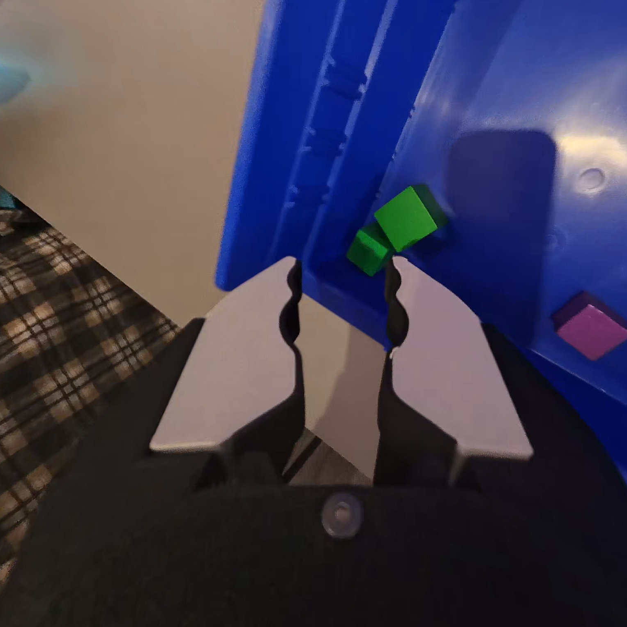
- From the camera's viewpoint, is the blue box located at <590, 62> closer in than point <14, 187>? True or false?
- True
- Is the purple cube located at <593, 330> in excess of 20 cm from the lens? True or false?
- False
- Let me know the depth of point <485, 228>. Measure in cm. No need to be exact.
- 16 cm
